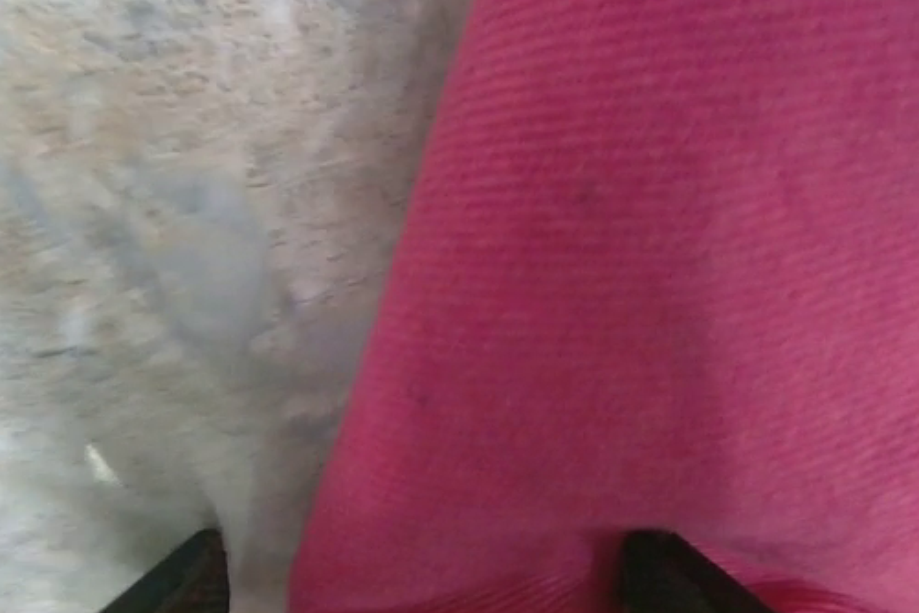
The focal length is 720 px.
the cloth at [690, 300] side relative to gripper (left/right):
Right.
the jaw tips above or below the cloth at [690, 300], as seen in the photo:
Below.
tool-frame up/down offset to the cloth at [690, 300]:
1.6 inches up.
